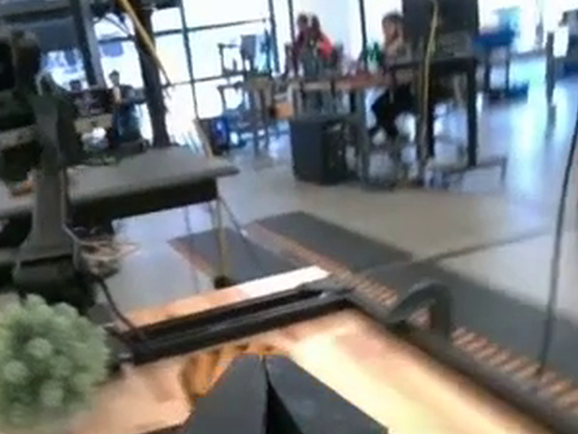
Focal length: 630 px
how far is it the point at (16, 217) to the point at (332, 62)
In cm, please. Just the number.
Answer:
463.7
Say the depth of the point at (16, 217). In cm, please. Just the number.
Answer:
110.3
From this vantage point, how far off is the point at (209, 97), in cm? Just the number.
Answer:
541.8
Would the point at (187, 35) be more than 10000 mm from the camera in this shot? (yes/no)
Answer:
No.
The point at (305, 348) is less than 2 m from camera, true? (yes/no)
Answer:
Yes.
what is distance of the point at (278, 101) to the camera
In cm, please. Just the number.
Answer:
554.2
